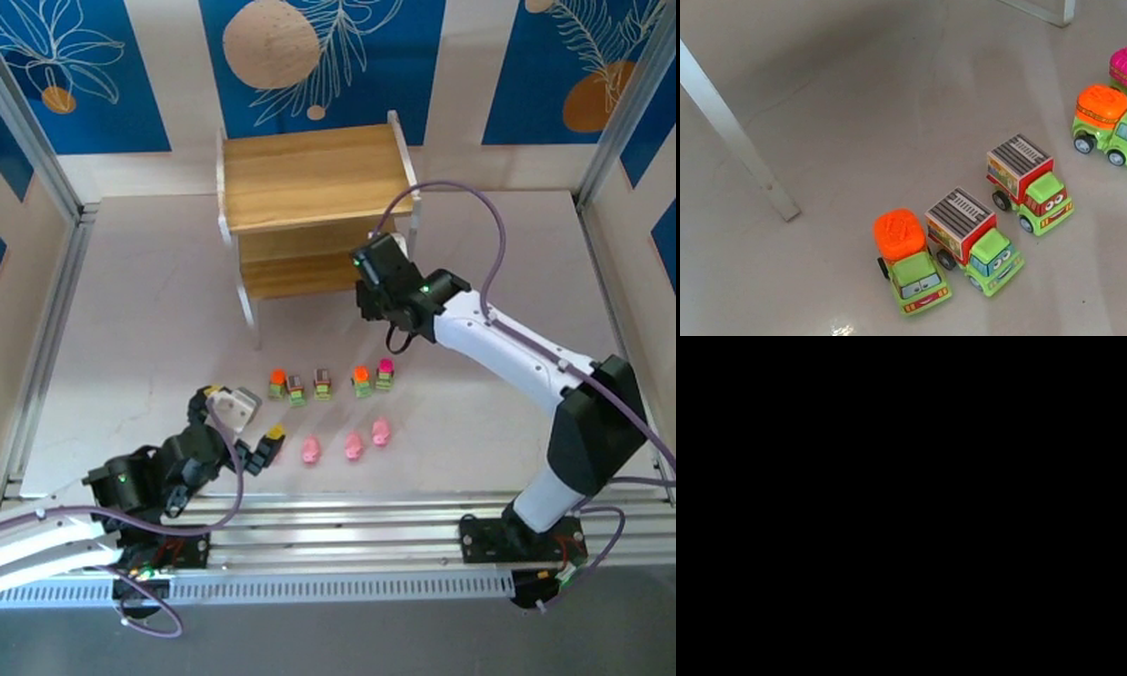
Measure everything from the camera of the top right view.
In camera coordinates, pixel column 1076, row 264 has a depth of 23.3 centimeters.
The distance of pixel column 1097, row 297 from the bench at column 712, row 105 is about 22.1 centimeters.
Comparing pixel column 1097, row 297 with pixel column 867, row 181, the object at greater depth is pixel column 867, row 181.
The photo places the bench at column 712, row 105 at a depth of 23.0 centimeters.
